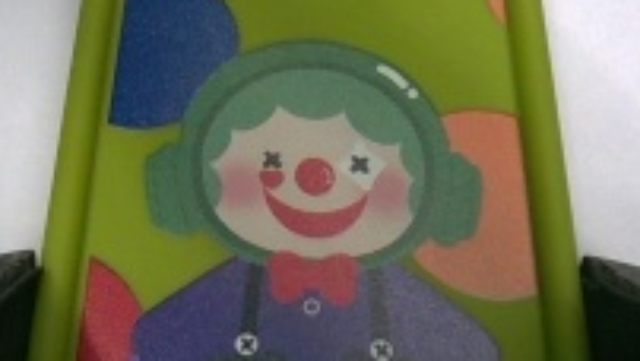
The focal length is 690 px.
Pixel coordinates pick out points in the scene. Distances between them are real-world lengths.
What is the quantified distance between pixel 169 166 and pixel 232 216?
0.011 metres

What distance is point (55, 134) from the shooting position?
114mm

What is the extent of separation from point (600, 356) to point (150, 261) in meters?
0.055

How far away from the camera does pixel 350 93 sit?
98 millimetres

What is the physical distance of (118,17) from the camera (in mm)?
101

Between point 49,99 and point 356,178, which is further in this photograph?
point 49,99

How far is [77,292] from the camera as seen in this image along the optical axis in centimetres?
8.1

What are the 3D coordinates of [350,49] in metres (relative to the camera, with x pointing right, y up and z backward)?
(0.004, 0.019, -0.102)

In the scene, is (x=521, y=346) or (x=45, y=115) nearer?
(x=521, y=346)

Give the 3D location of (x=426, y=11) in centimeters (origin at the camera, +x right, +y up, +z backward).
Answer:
(1.5, 2.5, -10.6)

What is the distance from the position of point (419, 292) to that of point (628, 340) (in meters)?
0.023

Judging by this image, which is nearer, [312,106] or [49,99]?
[312,106]

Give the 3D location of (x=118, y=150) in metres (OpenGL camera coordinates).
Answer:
(-0.027, 0.004, -0.091)

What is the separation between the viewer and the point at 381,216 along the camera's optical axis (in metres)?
0.090

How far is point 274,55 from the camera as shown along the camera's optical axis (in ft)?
0.328

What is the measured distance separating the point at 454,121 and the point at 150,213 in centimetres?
4.3

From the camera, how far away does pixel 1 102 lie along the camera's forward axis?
0.382 feet

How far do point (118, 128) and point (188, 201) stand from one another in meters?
0.015

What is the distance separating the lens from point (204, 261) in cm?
8.5

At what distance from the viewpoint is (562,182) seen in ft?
0.310

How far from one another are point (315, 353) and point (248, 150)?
0.094 feet
